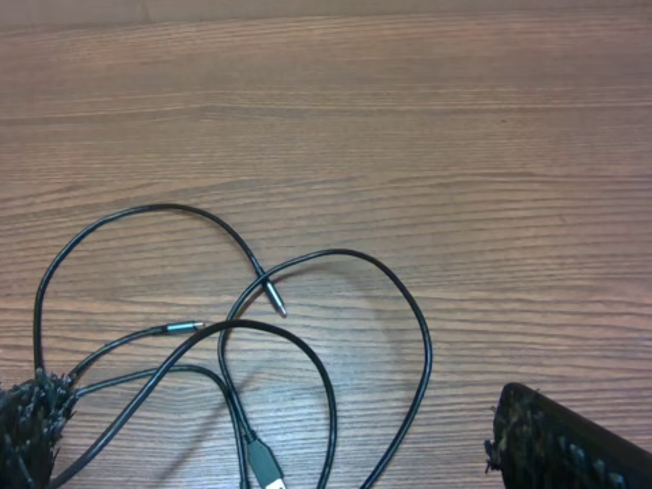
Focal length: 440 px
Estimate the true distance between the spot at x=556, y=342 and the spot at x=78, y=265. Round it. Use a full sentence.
The Euclidean distance from the spot at x=556, y=342 to the spot at x=78, y=265 measures 40cm.
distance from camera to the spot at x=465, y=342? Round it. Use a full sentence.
The estimated depth of the spot at x=465, y=342 from the camera is 35cm.
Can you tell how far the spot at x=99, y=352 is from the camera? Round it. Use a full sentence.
By my estimate, the spot at x=99, y=352 is 33cm from the camera.
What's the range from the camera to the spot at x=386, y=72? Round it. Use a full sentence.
By my estimate, the spot at x=386, y=72 is 50cm from the camera.
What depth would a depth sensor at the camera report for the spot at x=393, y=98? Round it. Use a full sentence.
Seen from the camera, the spot at x=393, y=98 lies at a depth of 48cm.
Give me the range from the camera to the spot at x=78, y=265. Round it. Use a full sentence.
By my estimate, the spot at x=78, y=265 is 36cm from the camera.
